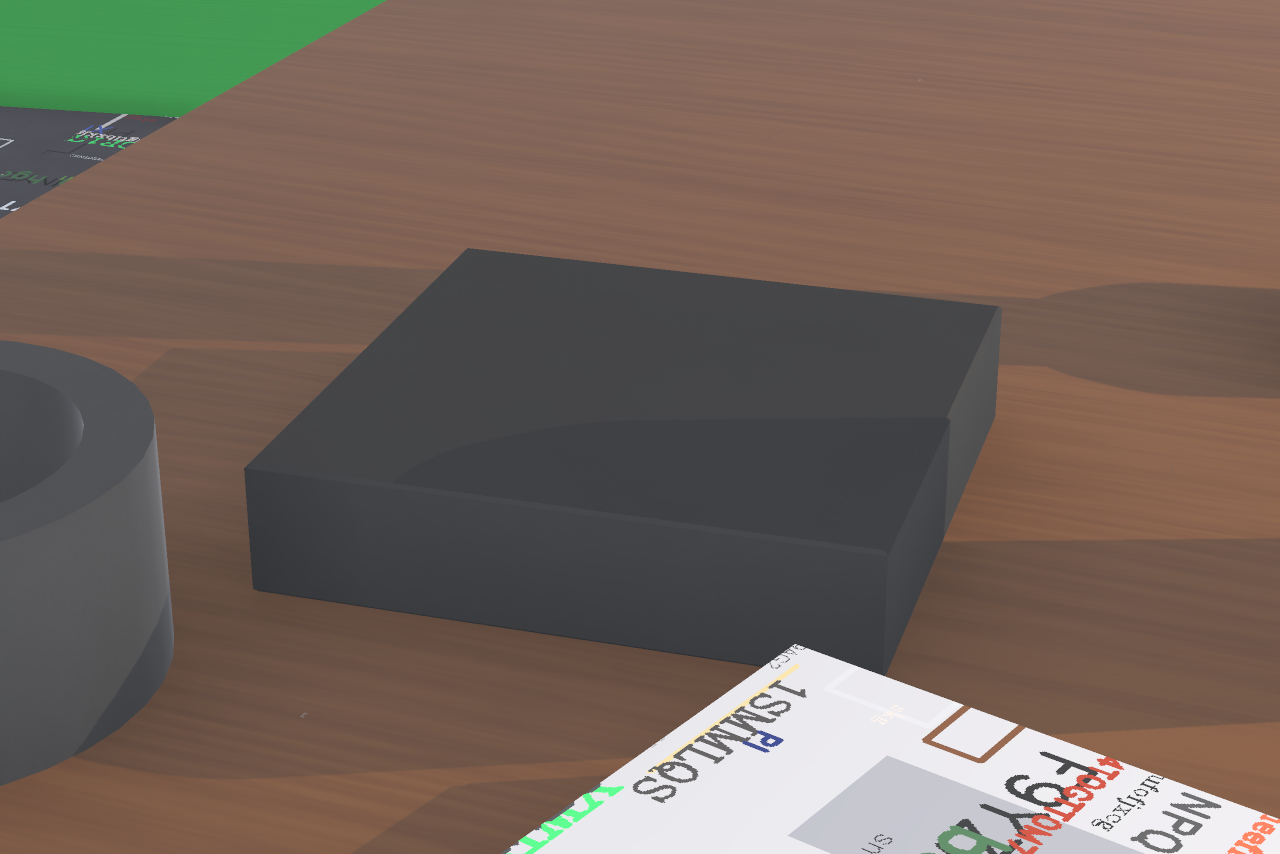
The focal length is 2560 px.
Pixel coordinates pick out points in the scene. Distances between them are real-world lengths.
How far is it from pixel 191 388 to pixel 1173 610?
0.802 ft

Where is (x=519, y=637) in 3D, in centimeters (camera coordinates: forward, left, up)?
(51.1, 2.4, -4.2)

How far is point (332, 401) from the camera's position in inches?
21.41

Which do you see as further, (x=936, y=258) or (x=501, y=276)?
(x=936, y=258)

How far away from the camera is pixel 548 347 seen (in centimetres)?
57.0

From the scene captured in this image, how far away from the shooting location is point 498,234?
0.718 metres

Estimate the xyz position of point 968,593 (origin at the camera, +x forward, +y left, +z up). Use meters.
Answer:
(0.528, -0.068, -0.034)

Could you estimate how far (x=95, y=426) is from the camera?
488 mm

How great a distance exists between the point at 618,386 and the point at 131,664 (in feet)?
0.416

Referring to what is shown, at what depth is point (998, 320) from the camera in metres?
0.589

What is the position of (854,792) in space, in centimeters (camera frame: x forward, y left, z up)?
(41.4, -3.5, -5.9)

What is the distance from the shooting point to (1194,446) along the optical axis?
592 mm

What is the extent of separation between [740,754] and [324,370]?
0.238 m

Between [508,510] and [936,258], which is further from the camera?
[936,258]

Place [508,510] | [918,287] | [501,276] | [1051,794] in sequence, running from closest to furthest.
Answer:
[1051,794] < [508,510] < [501,276] < [918,287]

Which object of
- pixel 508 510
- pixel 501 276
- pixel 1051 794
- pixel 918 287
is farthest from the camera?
pixel 918 287

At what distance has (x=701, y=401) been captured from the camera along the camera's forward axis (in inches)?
21.40

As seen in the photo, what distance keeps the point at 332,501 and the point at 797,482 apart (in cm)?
9.3

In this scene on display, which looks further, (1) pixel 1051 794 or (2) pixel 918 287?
(2) pixel 918 287

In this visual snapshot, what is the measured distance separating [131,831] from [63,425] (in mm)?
95

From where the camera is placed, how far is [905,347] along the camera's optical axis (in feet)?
1.870

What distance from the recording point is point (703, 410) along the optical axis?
54.0 cm

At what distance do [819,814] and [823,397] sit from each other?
0.154 metres
